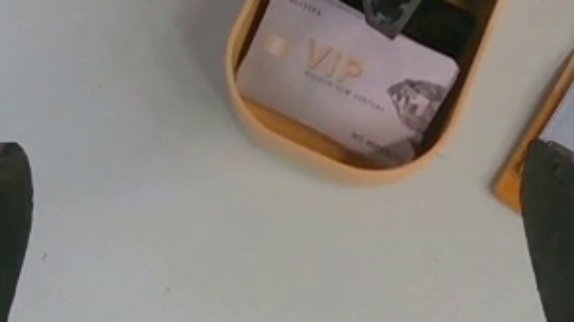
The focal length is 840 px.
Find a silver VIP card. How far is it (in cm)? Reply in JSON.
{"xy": [356, 82], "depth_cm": 36.7}
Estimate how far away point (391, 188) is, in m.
0.38
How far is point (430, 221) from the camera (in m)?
0.38
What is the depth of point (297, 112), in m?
0.37
